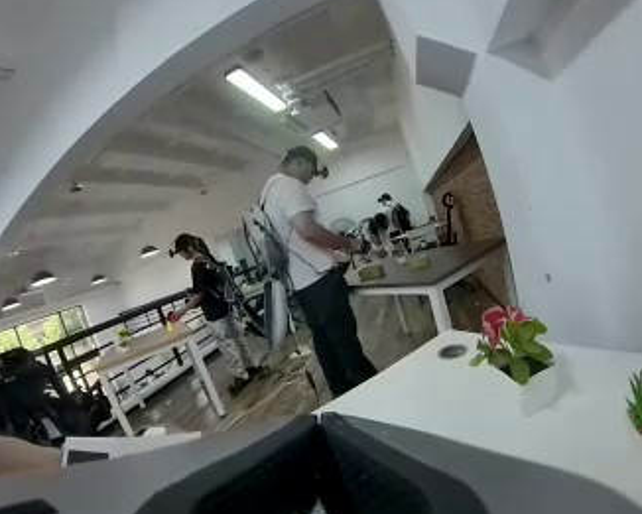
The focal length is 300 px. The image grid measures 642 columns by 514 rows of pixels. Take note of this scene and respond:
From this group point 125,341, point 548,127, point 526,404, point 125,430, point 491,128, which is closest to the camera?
point 526,404

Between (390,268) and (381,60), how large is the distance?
244.9 centimetres

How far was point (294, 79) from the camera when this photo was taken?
9.566 ft

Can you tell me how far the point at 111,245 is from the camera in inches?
192.06

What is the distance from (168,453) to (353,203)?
4.48 meters

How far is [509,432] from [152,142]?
14.115 feet

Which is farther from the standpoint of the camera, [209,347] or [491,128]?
[209,347]

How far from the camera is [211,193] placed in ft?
15.78

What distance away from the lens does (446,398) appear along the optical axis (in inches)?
17.94

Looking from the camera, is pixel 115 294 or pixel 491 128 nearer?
pixel 491 128

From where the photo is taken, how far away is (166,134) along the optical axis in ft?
11.16

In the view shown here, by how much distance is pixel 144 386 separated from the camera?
2961 millimetres

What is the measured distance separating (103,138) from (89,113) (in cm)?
20.4

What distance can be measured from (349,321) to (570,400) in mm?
1319

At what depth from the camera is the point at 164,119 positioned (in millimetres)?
3085

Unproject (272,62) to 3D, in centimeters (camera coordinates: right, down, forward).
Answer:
(-48.5, -199.9, 273.9)

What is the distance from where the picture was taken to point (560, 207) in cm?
76.4

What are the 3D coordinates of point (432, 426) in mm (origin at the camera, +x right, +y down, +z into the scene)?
(172, 259, 403)

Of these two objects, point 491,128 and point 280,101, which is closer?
point 491,128

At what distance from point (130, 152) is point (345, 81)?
2.86 meters

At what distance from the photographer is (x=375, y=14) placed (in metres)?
2.40

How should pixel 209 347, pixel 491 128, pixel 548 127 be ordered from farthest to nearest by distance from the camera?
pixel 209 347
pixel 491 128
pixel 548 127

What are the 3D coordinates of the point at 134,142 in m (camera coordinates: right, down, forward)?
(-2.315, -1.450, 3.254)
